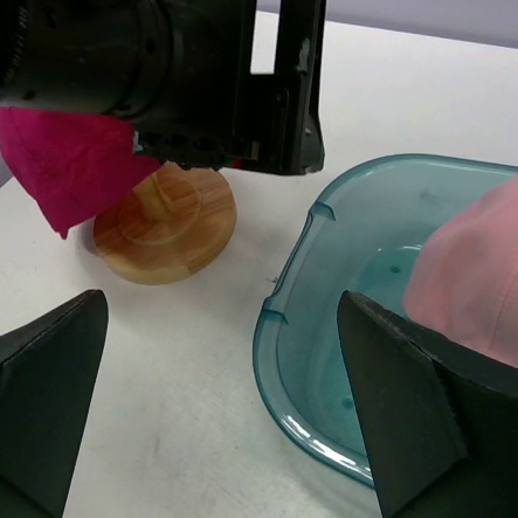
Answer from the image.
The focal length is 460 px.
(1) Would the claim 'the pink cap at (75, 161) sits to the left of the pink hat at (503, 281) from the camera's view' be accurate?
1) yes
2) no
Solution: 1
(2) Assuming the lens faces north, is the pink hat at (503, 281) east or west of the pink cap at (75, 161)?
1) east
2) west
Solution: 1
